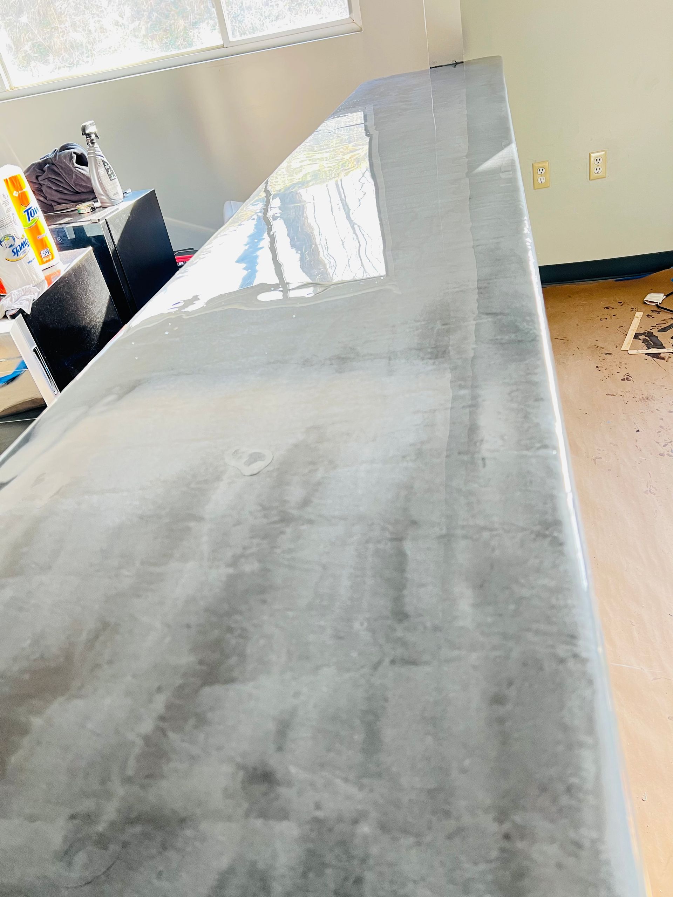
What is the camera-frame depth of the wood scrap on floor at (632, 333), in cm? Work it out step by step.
Edge pixels: (639, 311), (624, 350)
Real span across the view ~ 16.8 cm
Span in the image = sqrt((639 - 624)**2 + (350 - 311)**2) = 42 px
Focal length ~ 620 px
Distance from the camera = focal length * real span / span in the image = 620 * 16.8 / 42 = 248.0 cm
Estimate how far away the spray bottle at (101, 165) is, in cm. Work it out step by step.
Edge pixels: (82, 123), (115, 205)
Real span across the view ~ 37.3 cm
Span in the image = sqrt((115 - 82)**2 + (205 - 123)**2) = 88 px
Distance from the camera = focal length * real span / span in the image = 620 * 37.3 / 88 = 262.8 cm
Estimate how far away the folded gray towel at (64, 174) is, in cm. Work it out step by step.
Edge pixels: (25, 177), (88, 161)
Real span across the view ~ 27.7 cm
Span in the image = sqrt((88 - 25)**2 + (177 - 161)**2) = 65 px
Distance from the camera = focal length * real span / span in the image = 620 * 27.7 / 65 = 264.2 cm
